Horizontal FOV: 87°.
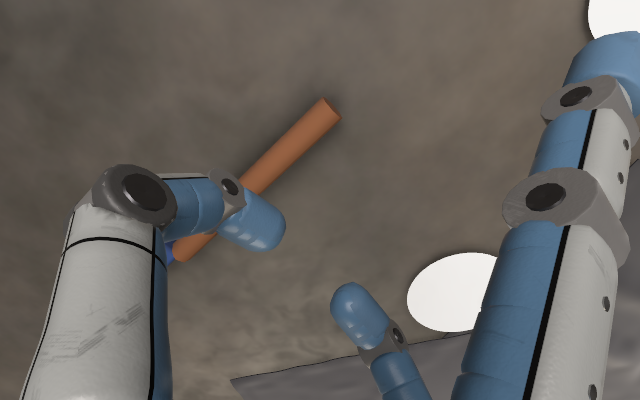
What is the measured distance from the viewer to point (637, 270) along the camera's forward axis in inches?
12.11

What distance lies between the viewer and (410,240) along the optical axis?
296 mm

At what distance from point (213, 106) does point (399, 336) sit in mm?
197

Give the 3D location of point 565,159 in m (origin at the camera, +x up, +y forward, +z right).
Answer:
(0.007, 0.060, 0.044)

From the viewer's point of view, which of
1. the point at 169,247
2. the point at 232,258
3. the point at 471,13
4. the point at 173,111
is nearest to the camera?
the point at 471,13

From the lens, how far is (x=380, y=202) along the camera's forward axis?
0.911 feet

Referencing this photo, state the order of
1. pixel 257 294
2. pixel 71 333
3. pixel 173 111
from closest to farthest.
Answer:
1. pixel 71 333
2. pixel 173 111
3. pixel 257 294

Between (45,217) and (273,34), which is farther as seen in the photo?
(45,217)

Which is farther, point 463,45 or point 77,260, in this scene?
point 463,45

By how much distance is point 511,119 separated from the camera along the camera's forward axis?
0.799ft

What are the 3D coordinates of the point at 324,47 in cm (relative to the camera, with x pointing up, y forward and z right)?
(10.0, 22.2, 0.3)

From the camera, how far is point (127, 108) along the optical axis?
0.794 ft

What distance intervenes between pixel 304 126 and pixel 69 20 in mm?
163

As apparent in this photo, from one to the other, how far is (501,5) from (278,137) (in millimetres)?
167

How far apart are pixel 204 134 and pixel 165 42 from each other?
0.210ft

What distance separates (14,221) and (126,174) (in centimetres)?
32.1

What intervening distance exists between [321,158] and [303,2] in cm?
10.4

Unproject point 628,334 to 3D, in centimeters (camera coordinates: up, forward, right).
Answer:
(-14.0, 35.0, 32.1)

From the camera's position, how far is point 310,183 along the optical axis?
0.270 meters

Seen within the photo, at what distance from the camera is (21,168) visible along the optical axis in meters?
0.266

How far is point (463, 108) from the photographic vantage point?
0.787ft

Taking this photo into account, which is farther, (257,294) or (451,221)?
(257,294)

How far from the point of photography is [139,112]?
0.243 meters
